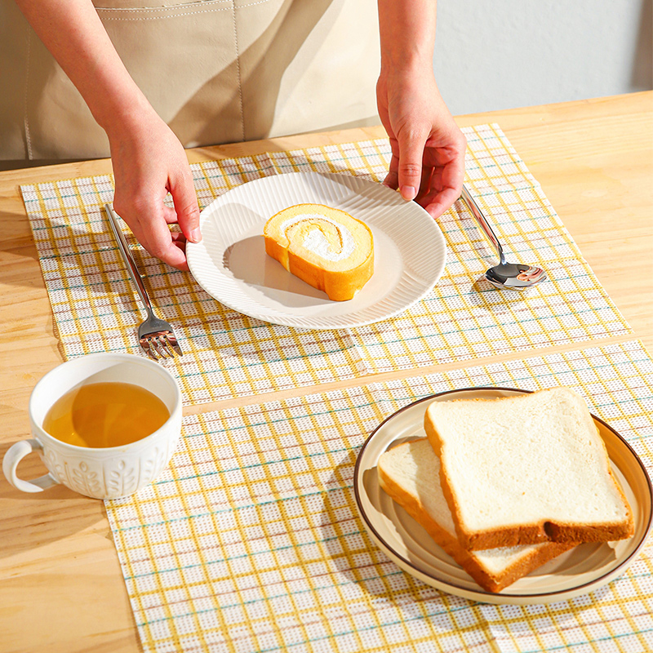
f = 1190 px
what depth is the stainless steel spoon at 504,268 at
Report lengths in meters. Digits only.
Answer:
0.938
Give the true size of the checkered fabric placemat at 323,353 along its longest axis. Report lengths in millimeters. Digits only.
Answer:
426
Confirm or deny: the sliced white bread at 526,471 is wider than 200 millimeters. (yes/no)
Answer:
no
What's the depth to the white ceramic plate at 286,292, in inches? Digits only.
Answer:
35.8
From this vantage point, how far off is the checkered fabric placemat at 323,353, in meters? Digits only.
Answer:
0.882
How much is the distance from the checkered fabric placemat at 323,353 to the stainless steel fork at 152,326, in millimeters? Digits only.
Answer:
129
